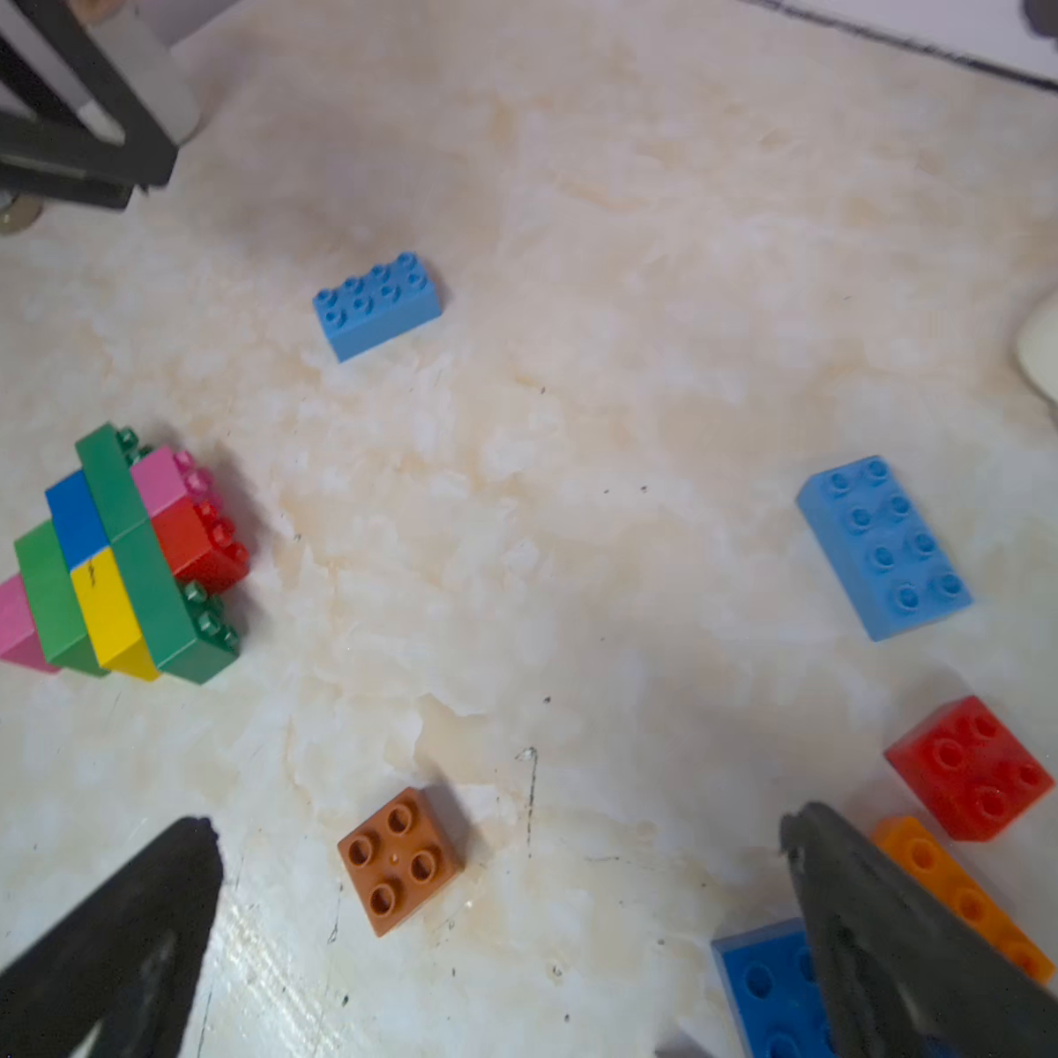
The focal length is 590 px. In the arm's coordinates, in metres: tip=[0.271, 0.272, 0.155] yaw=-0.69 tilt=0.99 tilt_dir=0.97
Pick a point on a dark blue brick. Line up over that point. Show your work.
Dark blue brick: at (768, 989)
Spot straight below the gripper: (556, 869)
Offset right in the picture: about 0.065 m
Offset up in the picture: about -0.030 m
Picture right, in the arm's axes = (cos(yaw), sin(yaw)) = (cos(-0.69), sin(-0.69)) = (0.771, -0.637)
Picture up, in the arm's axes = (-sin(yaw), cos(yaw)) = (0.637, 0.771)
Move = offset right * picture right + offset up * picture up = 0.065 * (0.771, -0.637) + (-0.030) * (0.637, 0.771) = (0.031, -0.065) m
New position = tip + move = (0.271, 0.272) + (0.031, -0.065) = (0.302, 0.207) m
Length of the move = sqrt(0.031^2 + (-0.065)^2) = 0.072 m
Lined up to begin with (within 0.02 m)? 0.072 >= 0.02, so no
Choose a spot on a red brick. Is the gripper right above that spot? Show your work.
Red brick: at (971, 764)
Spot straight below the gripper: (556, 869)
Offset right in the picture: about 0.141 m
Offset up in the picture: about 0.030 m
Picture right, in the arm's axes = (cos(yaw), sin(yaw)) = (cos(-0.69), sin(-0.69)) = (0.771, -0.637)
Picture up, in the arm's axes = (-sin(yaw), cos(yaw)) = (0.637, 0.771)
Move = offset right * picture right + offset up * picture up = 0.141 * (0.771, -0.637) + 0.030 * (0.637, 0.771) = (0.128, -0.067) m
New position = tip + move = (0.271, 0.272) + (0.128, -0.067) = (0.399, 0.205) m
Length of the move = sqrt(0.128^2 + (-0.067)^2) = 0.144 m
Lined up (within 0.02 m)? 0.144 >= 0.02, so no
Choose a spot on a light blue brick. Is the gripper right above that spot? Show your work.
Light blue brick: at (882, 544)
Spot straight below the gripper: (556, 869)
Offset right in the picture: about 0.132 m
Offset up in the picture: about 0.104 m
Picture right, in the arm's axes = (cos(yaw), sin(yaw)) = (cos(-0.69), sin(-0.69)) = (0.771, -0.637)
Picture up, in the arm's axes = (-sin(yaw), cos(yaw)) = (0.637, 0.771)
Move = offset right * picture right + offset up * picture up = 0.132 * (0.771, -0.637) + 0.104 * (0.637, 0.771) = (0.168, -0.004) m
New position = tip + move = (0.271, 0.272) + (0.168, -0.004) = (0.439, 0.268) m
Length of the move = sqrt(0.168^2 + (-0.004)^2) = 0.168 m
Lined up (within 0.02 m)? 0.168 >= 0.02, so no
